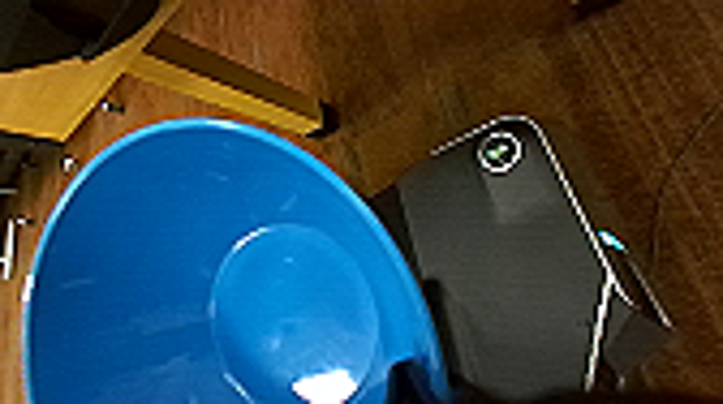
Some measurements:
How far is the blue bowl at (217,281) from me, looking through this camera in cm? About 19.4 cm.
Who is nearer to the camera, the spot at (514,36) or the spot at (139,376)? The spot at (139,376).
Give me the depth of the spot at (83,251). In cm, please. About 16.4 cm.
Which sits closer to the camera, the spot at (518,234) or the spot at (419,229), in this frame? The spot at (518,234).
does the spot at (92,204) exceed 34 cm in distance from the camera No.
Depth estimate for the spot at (402,217), please. In cm, please. About 66.1 cm.
